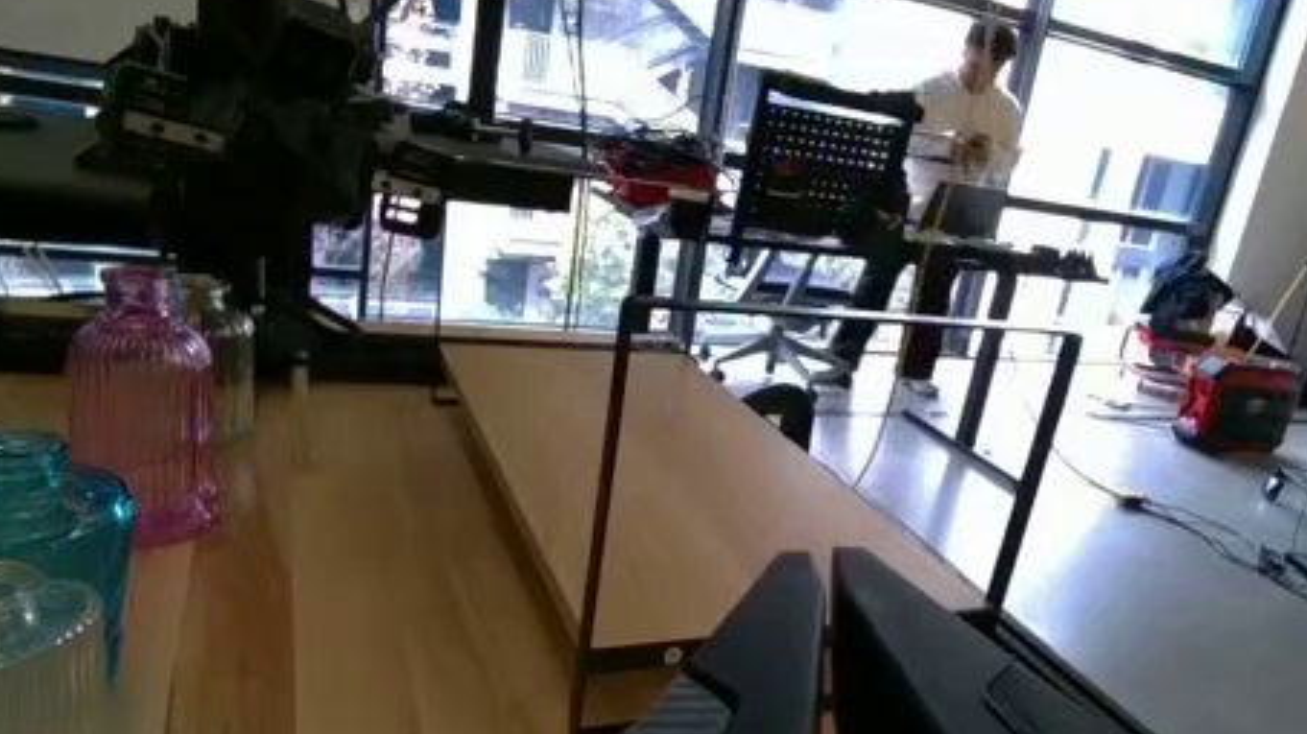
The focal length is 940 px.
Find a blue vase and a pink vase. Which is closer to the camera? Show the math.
Blue vase: pixel (35, 510), depth: about 30.9 cm
Pink vase: pixel (136, 367), depth: about 41.1 cm
Depths: 30.9 < 41.1
Closer: blue vase
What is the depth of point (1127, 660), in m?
2.32
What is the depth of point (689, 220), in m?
2.68
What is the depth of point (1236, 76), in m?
4.65
